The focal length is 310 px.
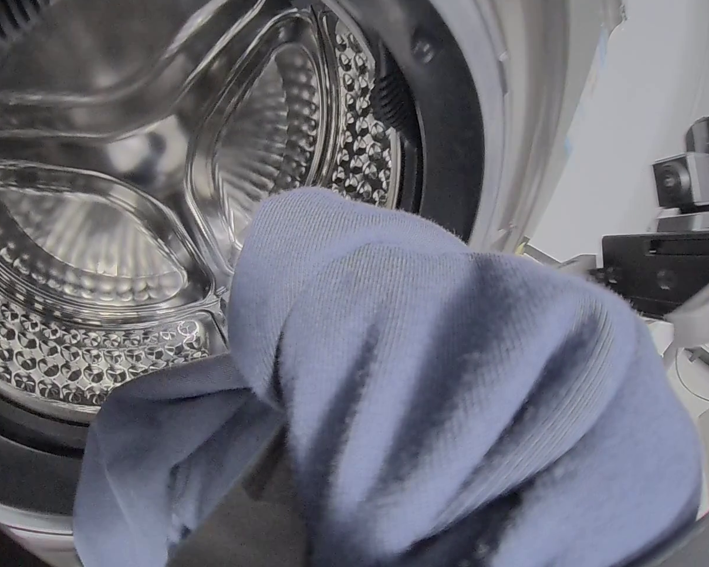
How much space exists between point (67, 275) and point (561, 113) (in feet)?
1.770

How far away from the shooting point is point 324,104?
37.5cm

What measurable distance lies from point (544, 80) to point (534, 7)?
0.051 m

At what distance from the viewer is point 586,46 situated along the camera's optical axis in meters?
0.146

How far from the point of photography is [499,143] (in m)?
0.138

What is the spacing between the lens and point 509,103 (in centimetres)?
13.1

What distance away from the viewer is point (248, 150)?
352 millimetres

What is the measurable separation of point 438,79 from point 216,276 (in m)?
0.396

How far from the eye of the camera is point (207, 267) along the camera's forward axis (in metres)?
0.404

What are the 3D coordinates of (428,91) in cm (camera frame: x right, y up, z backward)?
(3.3, 8.2, -11.3)

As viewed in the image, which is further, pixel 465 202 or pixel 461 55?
pixel 465 202

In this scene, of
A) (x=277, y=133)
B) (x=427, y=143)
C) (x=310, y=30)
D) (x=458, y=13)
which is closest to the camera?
(x=458, y=13)

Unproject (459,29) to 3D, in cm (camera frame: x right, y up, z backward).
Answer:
(3.7, 8.3, -7.6)

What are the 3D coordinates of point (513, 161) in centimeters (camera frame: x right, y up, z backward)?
(10.5, 7.6, -17.5)

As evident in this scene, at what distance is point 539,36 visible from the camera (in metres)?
0.112

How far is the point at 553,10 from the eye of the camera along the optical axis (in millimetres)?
103

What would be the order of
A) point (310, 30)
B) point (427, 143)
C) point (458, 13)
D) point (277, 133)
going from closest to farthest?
1. point (458, 13)
2. point (427, 143)
3. point (310, 30)
4. point (277, 133)

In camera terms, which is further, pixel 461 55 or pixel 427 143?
pixel 427 143

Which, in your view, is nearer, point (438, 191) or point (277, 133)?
point (438, 191)

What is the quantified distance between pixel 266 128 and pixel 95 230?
25.3 cm

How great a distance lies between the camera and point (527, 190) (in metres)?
0.214

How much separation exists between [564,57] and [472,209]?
0.394ft

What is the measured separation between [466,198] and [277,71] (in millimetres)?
307
